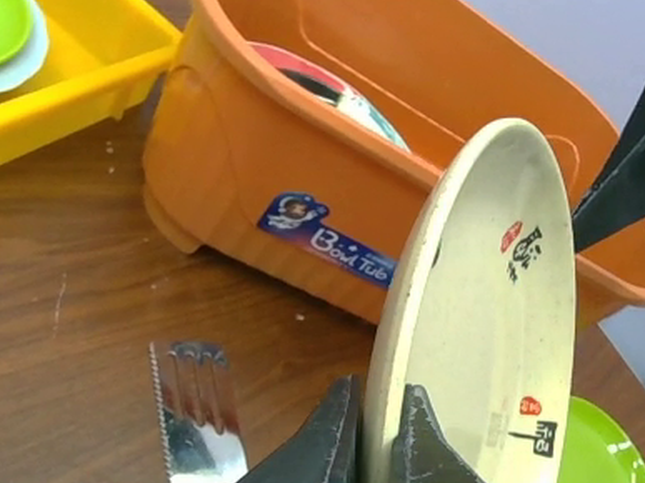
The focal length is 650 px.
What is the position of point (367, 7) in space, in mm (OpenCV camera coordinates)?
(40, -201, 576)

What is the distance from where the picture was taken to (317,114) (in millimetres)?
345

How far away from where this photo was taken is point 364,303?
460 millimetres

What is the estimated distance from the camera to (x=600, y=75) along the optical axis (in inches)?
28.24

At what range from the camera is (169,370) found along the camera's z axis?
400 mm

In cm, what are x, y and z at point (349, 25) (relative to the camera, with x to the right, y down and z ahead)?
(2.5, -18.9, 58.9)

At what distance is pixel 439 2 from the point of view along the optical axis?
1.857ft

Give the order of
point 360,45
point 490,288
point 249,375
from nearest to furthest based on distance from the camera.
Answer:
point 490,288 < point 249,375 < point 360,45

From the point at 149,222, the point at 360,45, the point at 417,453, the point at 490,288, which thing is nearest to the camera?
the point at 417,453

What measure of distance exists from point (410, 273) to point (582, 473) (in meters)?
0.480

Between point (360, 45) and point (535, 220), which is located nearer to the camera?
point (535, 220)

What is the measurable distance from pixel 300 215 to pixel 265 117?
0.070 meters

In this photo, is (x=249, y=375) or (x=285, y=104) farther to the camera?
(x=249, y=375)

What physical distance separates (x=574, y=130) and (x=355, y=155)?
0.336 m

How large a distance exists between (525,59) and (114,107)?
351 millimetres

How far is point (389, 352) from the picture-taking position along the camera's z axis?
4.41 inches

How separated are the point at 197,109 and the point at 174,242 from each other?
0.111 meters

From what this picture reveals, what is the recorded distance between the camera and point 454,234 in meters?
0.178

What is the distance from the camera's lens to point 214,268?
468 millimetres

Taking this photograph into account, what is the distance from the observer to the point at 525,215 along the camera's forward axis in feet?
0.666

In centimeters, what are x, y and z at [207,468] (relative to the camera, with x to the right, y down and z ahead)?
(-6.5, 12.9, 37.1)

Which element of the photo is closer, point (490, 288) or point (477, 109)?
point (490, 288)

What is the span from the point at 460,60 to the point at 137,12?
0.273 m
